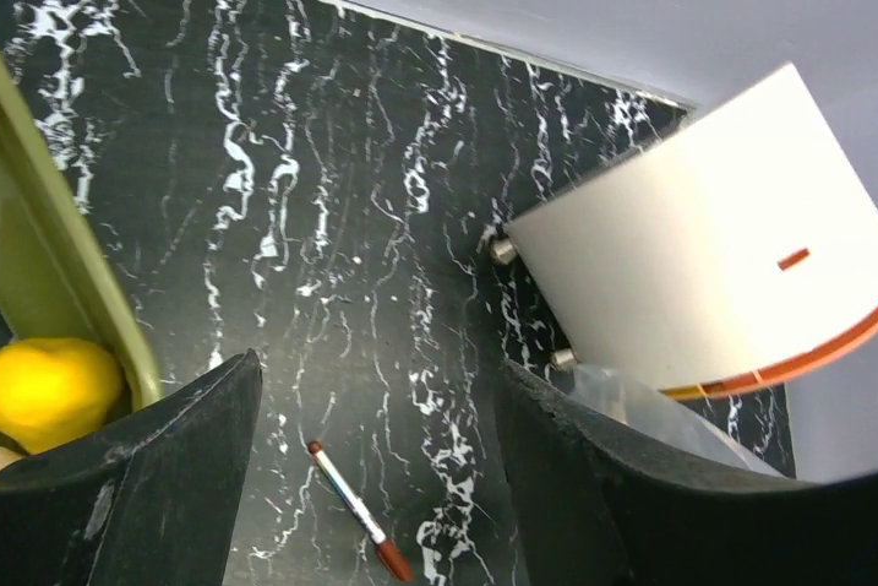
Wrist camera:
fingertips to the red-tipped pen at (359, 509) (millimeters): 323
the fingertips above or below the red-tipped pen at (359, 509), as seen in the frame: above
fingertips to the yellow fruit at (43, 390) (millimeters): 232
